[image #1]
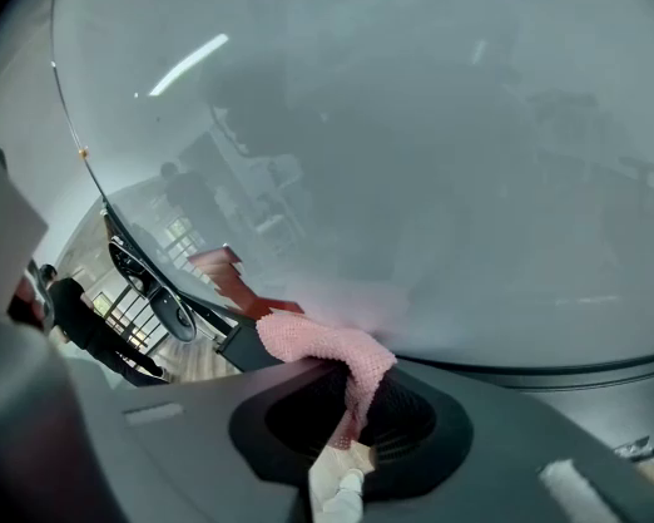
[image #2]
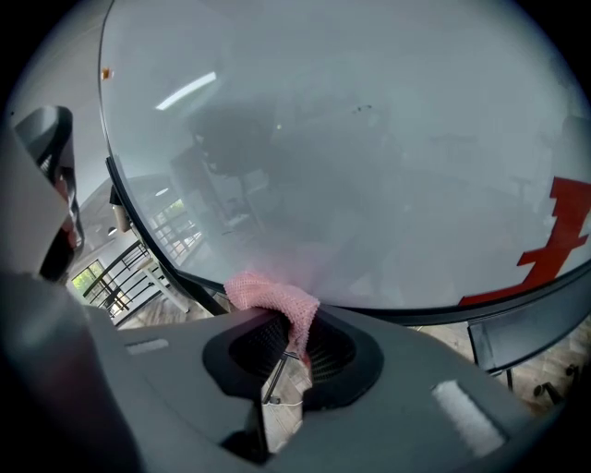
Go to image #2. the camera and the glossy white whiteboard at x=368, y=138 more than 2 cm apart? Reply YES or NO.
YES
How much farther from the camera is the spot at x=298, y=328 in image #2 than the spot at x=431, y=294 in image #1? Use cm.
2.5
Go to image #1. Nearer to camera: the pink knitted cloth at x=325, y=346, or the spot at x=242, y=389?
spot at x=242, y=389
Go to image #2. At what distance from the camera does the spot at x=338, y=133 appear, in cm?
4.9
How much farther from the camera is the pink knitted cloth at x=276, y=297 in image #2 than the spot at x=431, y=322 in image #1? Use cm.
2.0
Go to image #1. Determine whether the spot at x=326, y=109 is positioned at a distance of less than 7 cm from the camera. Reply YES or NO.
YES
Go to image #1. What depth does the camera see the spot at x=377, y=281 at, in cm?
6.9
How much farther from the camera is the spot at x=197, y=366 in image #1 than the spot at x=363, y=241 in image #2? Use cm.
163.7
